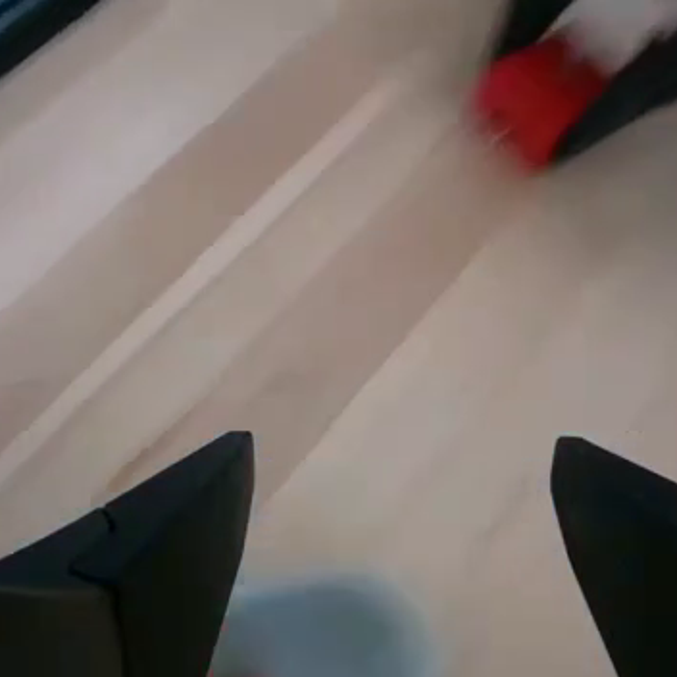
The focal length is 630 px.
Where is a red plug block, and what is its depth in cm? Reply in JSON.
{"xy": [543, 83], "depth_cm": 27.8}
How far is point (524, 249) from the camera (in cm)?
27.9
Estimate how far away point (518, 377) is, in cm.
25.8
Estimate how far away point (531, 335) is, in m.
0.27
